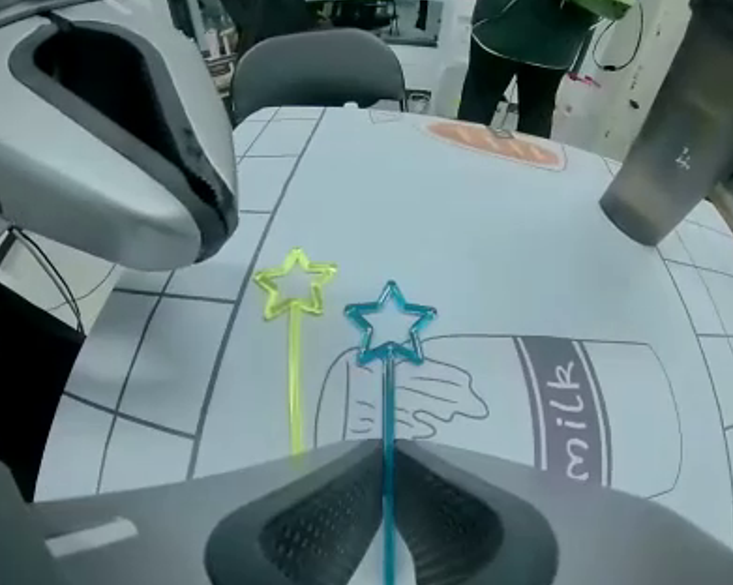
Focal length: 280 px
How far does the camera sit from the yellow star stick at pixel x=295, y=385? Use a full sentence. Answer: The yellow star stick at pixel x=295, y=385 is at a depth of 124 mm.
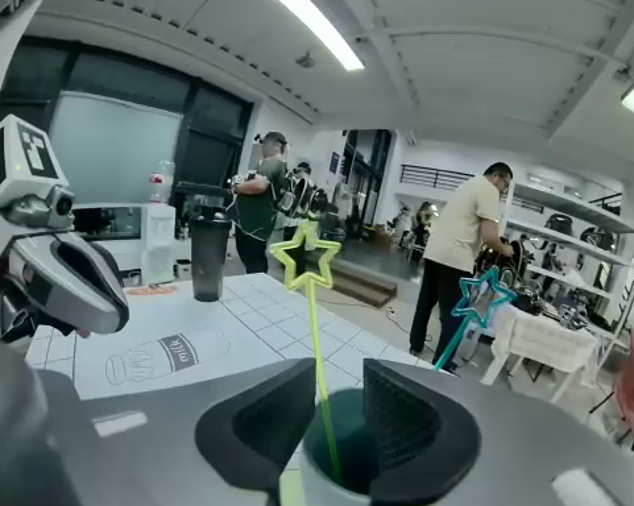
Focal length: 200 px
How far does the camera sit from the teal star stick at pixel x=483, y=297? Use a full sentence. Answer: The teal star stick at pixel x=483, y=297 is at a depth of 1263 mm.
